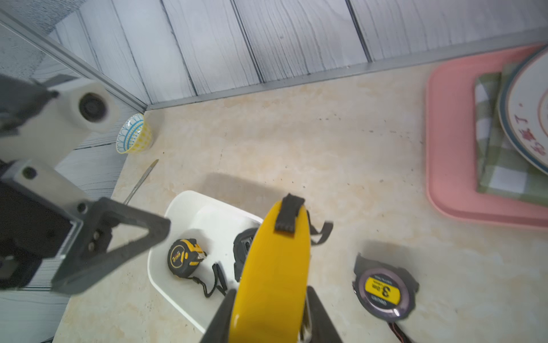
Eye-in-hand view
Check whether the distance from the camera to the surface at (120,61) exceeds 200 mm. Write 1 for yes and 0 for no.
1
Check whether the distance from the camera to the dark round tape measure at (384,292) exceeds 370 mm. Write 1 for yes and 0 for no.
0
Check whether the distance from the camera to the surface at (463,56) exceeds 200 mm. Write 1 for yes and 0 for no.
1
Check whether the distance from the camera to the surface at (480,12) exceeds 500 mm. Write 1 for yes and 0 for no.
0
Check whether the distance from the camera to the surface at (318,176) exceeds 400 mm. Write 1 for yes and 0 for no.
0
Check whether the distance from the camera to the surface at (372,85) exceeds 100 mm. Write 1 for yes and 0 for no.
1
